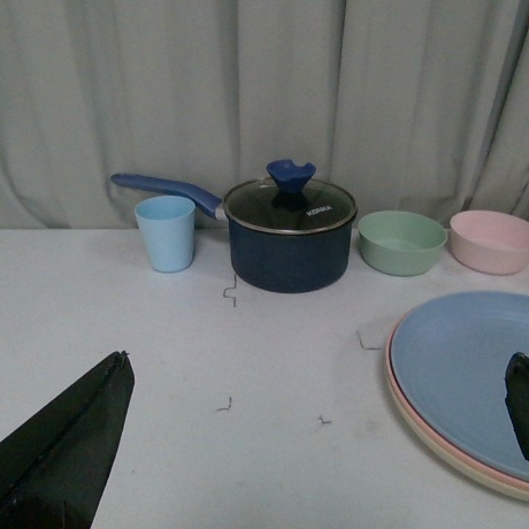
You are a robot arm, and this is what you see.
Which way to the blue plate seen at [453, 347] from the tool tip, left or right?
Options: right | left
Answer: right
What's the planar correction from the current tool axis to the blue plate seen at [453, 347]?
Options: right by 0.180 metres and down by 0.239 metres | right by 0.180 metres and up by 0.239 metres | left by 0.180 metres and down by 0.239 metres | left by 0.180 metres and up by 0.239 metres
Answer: right by 0.180 metres and down by 0.239 metres
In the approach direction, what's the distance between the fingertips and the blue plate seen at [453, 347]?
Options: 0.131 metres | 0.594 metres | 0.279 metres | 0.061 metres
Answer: 0.279 metres
